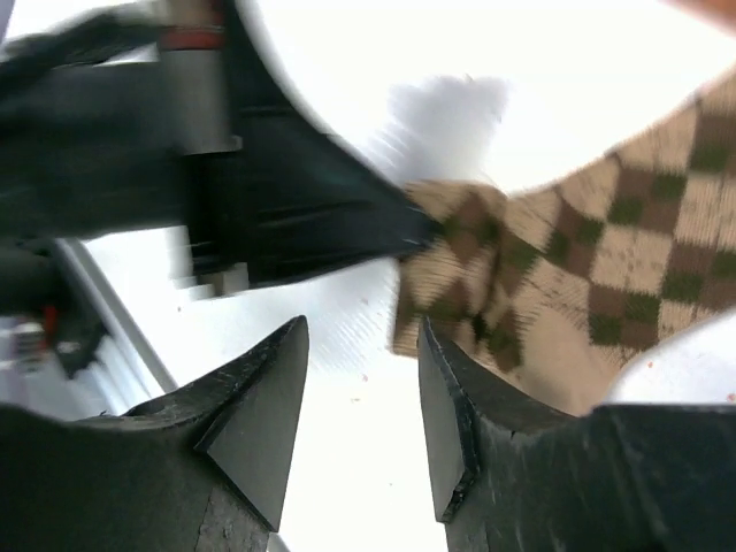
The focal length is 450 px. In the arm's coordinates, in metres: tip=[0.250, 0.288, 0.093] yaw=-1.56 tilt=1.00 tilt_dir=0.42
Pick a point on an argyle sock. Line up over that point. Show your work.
Argyle sock: pixel (556, 282)
Going straight down, the gripper lands at: (462, 312)
Offset right in the image ≈ 0.045 m
Offset up in the image ≈ 0.016 m
Image right, in the arm's axes = (cos(yaw), sin(yaw)) = (cos(-1.56), sin(-1.56)) = (0.011, -1.000)
Image up, in the arm's axes = (-sin(yaw), cos(yaw)) = (1.000, 0.011)
Move = offset right · image right + offset up · image up = 0.045 · (0.011, -1.000) + 0.016 · (1.000, 0.011) = (0.016, -0.045) m
Goal = tip + move = (0.250, 0.288) + (0.016, -0.045) = (0.266, 0.243) m
Length of the move = √(0.016² + (-0.045)²) = 0.048 m
Lined up to begin with (within 0.02 m)? 0.048 ≥ 0.02, so no
